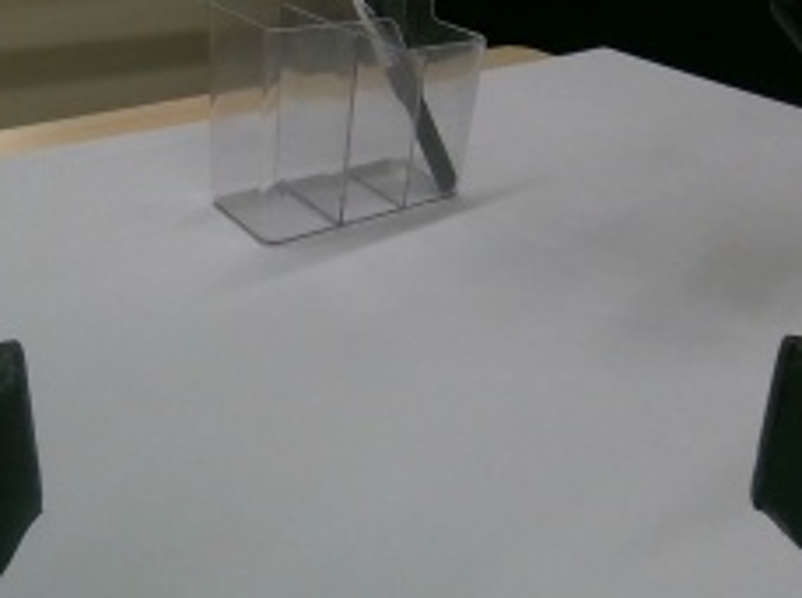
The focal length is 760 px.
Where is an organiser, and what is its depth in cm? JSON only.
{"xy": [341, 68], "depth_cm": 33.0}
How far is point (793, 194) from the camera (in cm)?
45.3
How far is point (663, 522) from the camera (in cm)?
23.3
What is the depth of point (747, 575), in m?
0.217
